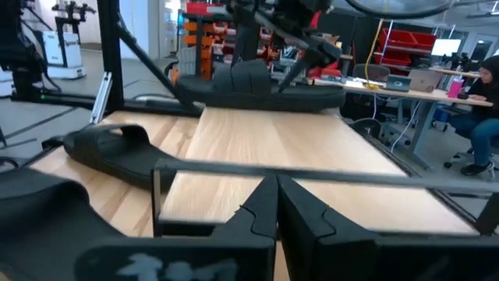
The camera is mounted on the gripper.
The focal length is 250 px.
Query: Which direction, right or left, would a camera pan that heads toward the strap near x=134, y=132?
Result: left
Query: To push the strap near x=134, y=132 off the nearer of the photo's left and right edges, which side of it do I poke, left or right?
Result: right
